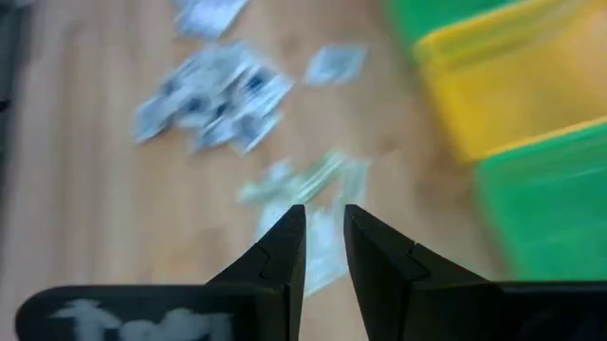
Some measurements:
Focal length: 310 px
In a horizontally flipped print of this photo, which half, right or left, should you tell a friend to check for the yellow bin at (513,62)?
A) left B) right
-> A
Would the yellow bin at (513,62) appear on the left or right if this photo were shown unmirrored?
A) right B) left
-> A
